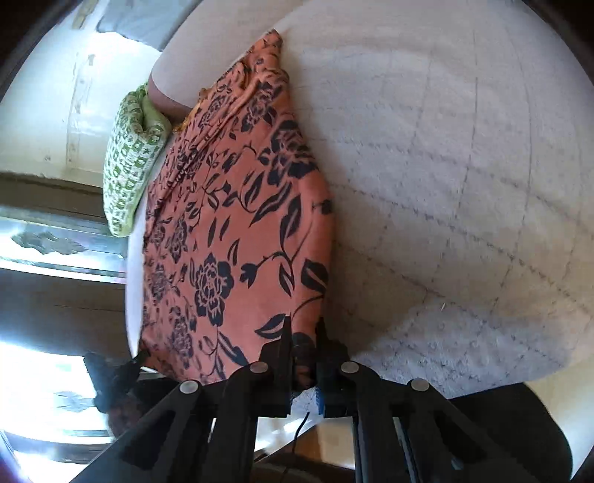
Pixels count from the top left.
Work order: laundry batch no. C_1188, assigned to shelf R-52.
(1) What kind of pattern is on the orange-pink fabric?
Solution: It has a black pattern of flowers, leaves and curling stems.
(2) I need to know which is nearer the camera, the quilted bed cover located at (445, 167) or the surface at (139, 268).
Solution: That would be the quilted bed cover located at (445, 167).
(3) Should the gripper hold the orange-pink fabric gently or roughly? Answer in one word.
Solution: Gently
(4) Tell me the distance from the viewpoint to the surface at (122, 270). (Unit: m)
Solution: I'd say 1.04m.
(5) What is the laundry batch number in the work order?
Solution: Batch no. C_1188
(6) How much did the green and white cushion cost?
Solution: I can't tell the cushion's price from a photo.
